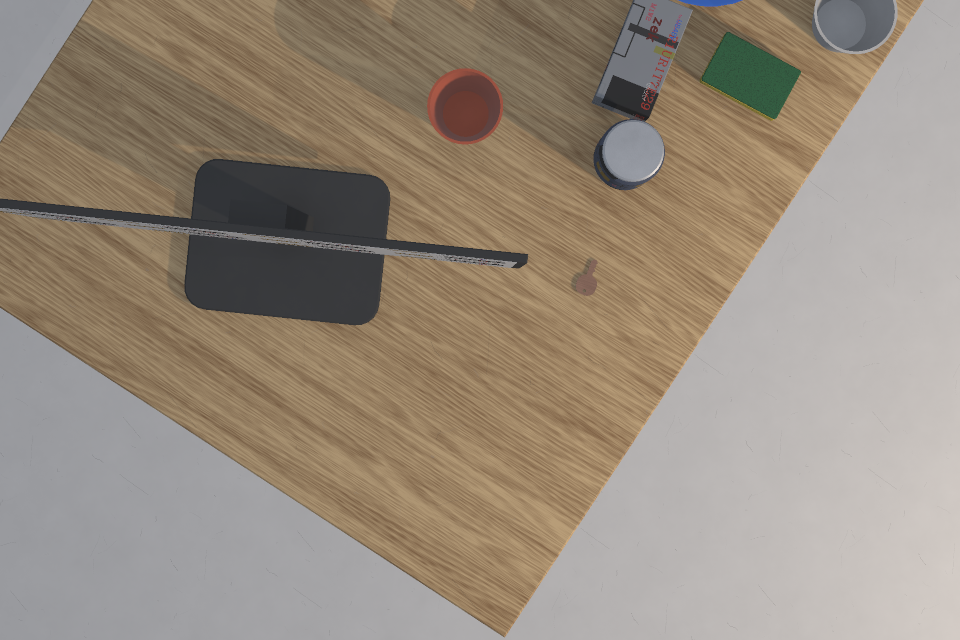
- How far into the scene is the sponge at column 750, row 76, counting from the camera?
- roughly 1.92 m
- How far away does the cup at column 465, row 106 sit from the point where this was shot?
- roughly 1.94 m
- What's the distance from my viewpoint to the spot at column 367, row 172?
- roughly 1.94 m
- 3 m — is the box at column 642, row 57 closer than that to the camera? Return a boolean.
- true
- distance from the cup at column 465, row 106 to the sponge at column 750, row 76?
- roughly 0.32 m
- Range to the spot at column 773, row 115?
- roughly 1.92 m
